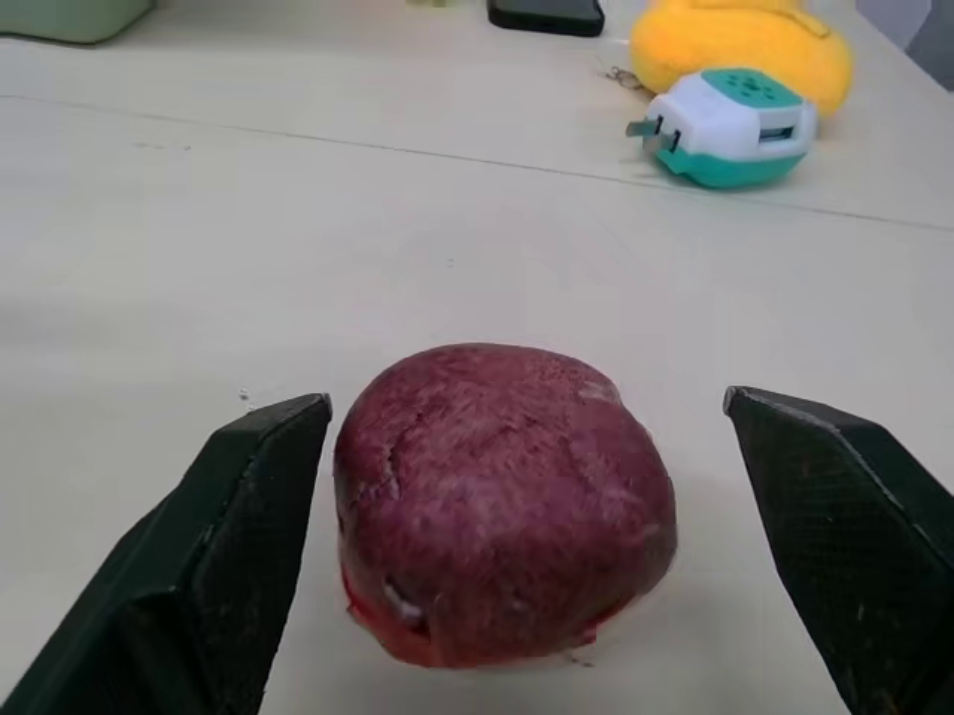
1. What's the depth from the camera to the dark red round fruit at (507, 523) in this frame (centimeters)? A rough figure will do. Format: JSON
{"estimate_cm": 8}
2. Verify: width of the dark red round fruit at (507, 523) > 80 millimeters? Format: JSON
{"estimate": false}
